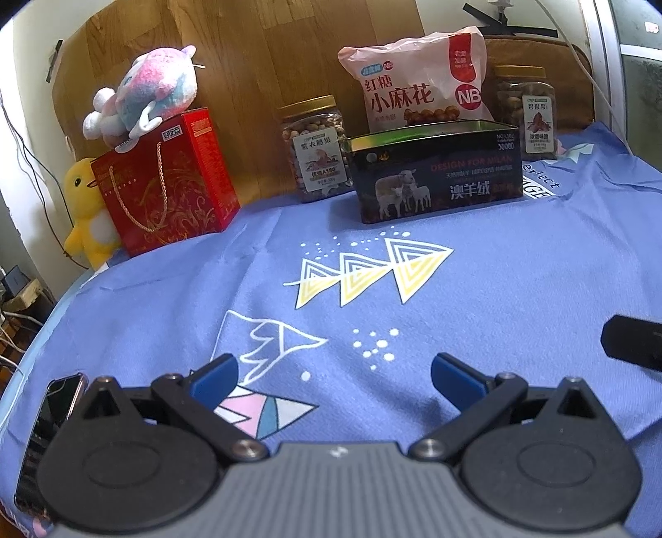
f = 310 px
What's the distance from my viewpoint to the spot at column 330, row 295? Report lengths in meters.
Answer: 0.245 m
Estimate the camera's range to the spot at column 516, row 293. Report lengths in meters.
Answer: 0.195 m
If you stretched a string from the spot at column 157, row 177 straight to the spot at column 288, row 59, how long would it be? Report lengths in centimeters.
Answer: 28.6 cm
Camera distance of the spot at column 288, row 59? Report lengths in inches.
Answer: 16.0 in
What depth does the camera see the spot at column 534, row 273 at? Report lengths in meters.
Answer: 0.205 m
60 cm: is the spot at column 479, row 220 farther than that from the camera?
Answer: no
